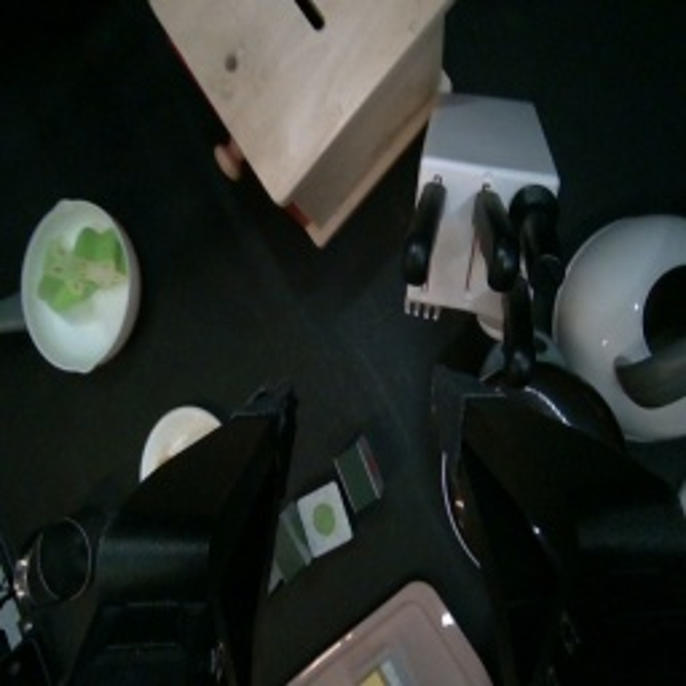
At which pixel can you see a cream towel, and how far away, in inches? Not found
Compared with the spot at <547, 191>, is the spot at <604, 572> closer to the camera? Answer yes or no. Yes
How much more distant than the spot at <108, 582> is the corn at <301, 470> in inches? Can't see any corn
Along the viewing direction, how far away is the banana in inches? Can't see any banana
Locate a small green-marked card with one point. <322, 513>
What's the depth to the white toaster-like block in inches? 8.4 inches
